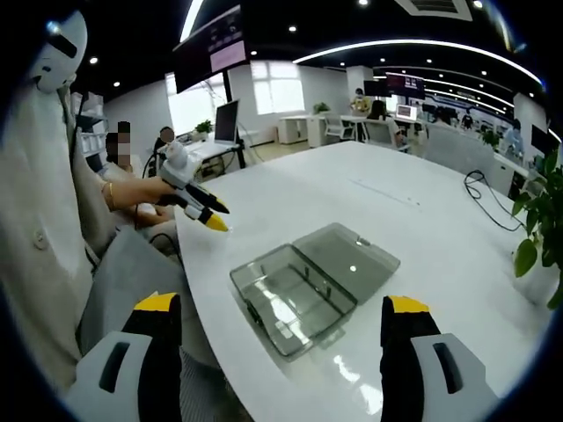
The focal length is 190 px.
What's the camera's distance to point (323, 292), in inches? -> 10.6 in
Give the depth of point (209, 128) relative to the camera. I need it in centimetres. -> 293.2 cm
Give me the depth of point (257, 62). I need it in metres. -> 3.879 m
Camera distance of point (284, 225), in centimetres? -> 44.6 cm
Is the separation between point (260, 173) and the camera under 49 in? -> yep
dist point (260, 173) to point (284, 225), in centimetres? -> 41.3 cm
